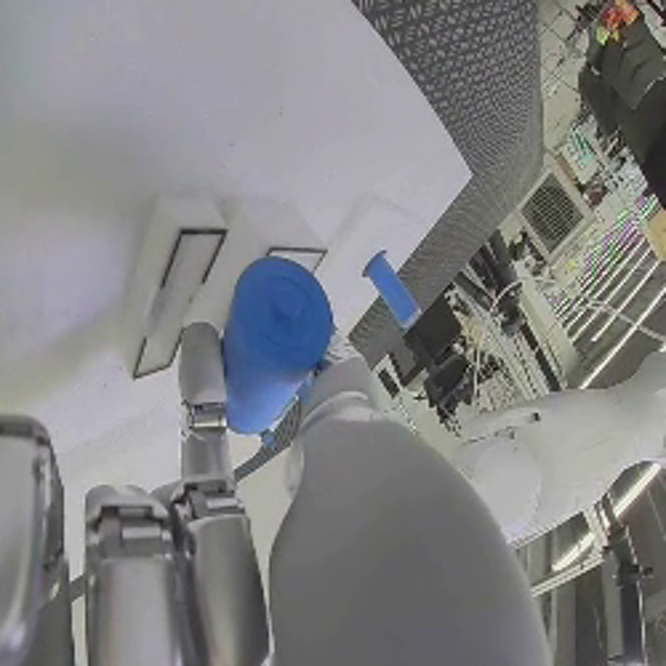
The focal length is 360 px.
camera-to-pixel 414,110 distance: 0.163 metres.
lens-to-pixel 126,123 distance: 0.072 metres.
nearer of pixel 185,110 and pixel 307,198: Pixel 185,110.
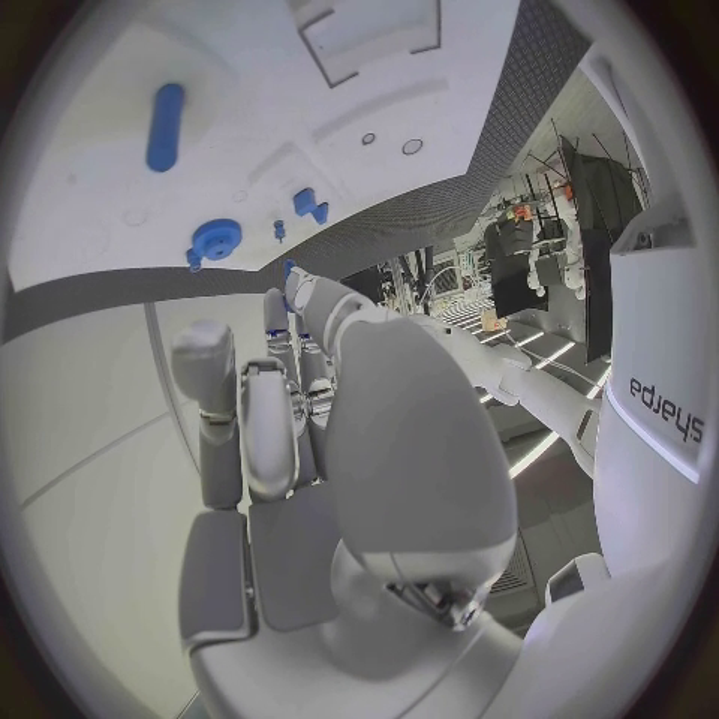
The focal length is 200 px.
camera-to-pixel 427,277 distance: 0.723 metres.
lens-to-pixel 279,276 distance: 0.470 metres.
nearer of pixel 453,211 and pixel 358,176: Pixel 358,176.
